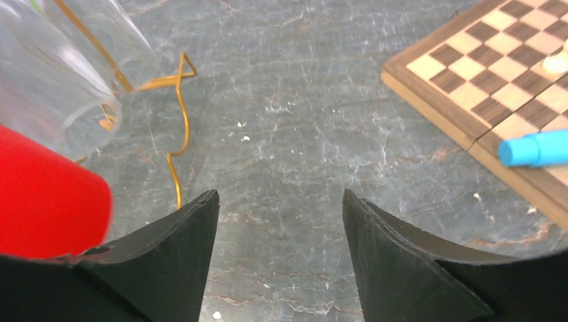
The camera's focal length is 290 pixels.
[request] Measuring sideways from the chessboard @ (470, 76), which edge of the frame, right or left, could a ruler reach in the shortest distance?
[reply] right
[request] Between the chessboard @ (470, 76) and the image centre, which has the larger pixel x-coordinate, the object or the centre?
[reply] the object
